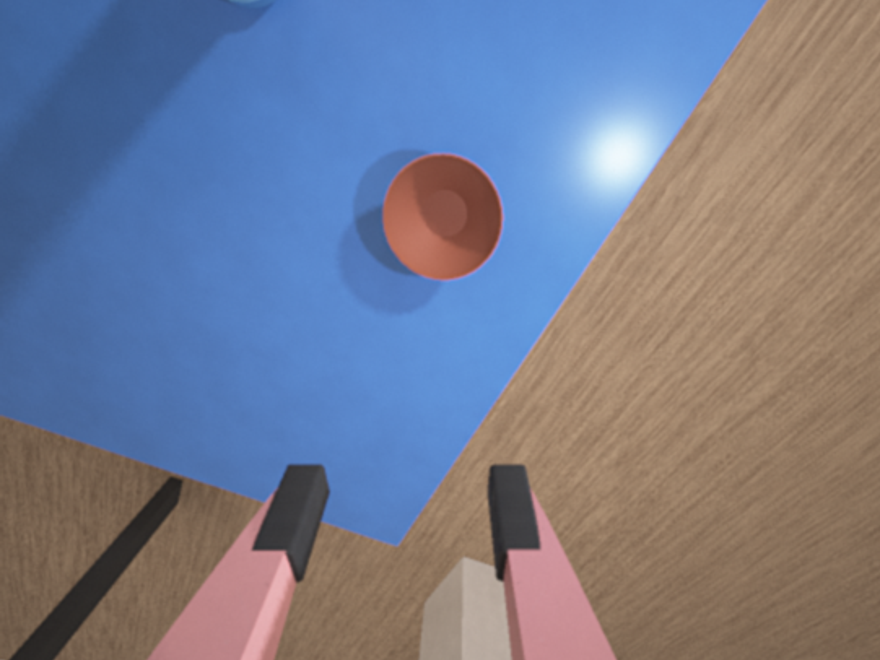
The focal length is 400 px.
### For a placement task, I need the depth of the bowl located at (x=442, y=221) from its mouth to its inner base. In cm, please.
4

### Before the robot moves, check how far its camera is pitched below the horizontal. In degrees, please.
65

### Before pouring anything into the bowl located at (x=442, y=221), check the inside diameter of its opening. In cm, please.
12

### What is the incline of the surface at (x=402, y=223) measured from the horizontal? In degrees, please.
52

